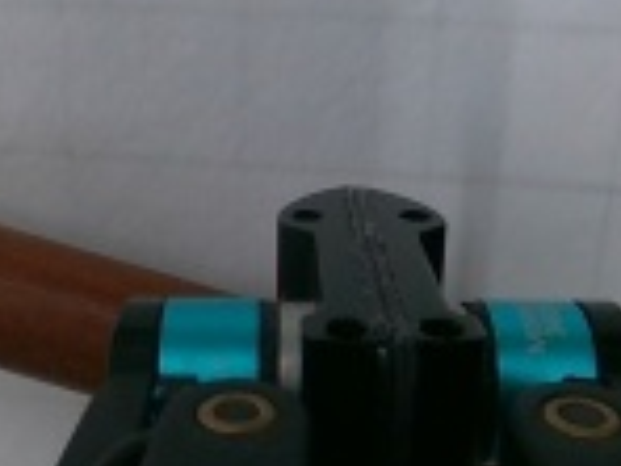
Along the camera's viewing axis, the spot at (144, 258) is 0.13 metres out.
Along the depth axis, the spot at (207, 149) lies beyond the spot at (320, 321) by 0.05 metres.
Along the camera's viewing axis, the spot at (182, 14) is 0.12 metres out.
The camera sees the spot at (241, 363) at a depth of 0.07 metres.
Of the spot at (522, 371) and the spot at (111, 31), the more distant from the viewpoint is the spot at (111, 31).
